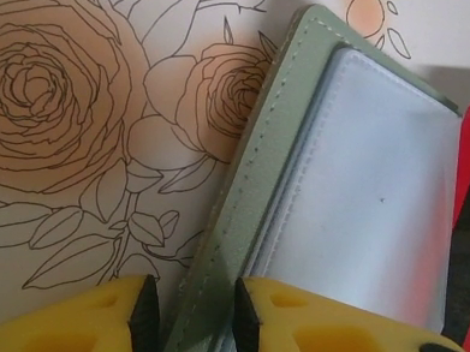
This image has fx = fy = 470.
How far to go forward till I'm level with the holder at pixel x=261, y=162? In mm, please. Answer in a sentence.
To be level with the holder at pixel x=261, y=162, the gripper must still advance 14 mm.
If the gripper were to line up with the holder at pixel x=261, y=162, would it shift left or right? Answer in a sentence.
Relative to my fingers, the holder at pixel x=261, y=162 is on my right.
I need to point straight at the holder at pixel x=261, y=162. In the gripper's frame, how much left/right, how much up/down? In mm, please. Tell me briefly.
Go 13 mm right and 23 mm up.
